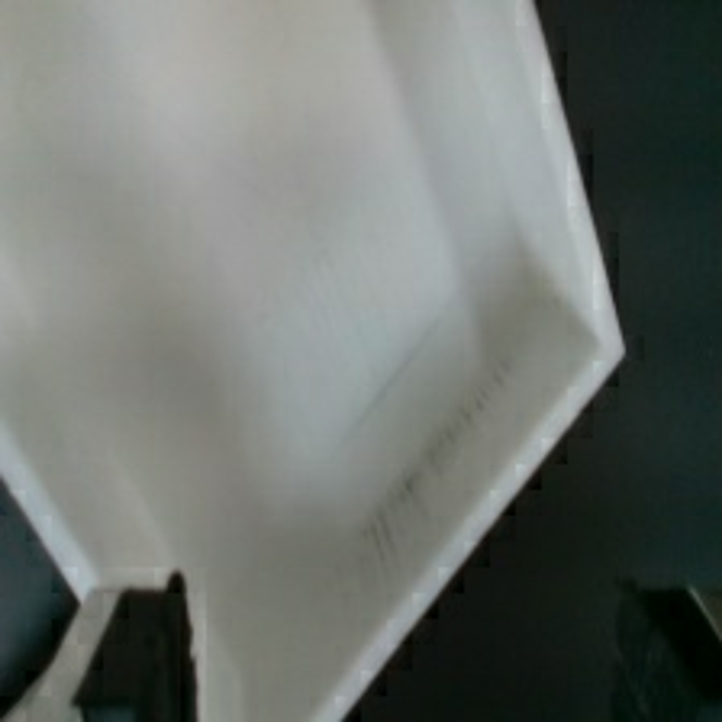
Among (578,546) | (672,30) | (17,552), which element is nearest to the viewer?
(17,552)

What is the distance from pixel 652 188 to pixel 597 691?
0.15m

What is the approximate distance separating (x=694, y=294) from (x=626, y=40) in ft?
0.26

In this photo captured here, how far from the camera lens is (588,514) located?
25.9 cm

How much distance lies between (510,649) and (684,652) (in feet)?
0.66

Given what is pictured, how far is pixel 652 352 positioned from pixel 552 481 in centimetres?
5.9

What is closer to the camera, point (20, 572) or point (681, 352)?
point (20, 572)

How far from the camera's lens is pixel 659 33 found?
0.22 m

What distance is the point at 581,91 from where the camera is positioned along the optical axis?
21.6 centimetres

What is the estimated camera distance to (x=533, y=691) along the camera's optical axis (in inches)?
10.59

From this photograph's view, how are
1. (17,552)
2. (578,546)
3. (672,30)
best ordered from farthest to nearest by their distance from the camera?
(578,546) > (672,30) > (17,552)

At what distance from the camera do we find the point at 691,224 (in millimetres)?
239

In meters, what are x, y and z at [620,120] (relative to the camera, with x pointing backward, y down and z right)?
(-0.223, -0.058, 0.111)

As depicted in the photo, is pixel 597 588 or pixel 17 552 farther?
pixel 597 588

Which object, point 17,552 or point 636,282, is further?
point 636,282

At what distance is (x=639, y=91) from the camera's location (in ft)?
0.73

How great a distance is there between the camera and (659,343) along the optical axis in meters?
0.25

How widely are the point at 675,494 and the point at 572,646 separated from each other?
0.07m

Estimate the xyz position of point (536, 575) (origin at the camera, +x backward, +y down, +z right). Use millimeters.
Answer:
(-258, 63, 86)

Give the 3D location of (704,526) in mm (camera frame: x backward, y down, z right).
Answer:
(-273, 52, 181)

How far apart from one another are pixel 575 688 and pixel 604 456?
7.5cm

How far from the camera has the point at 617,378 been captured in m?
0.25

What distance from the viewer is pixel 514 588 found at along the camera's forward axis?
25.6 cm
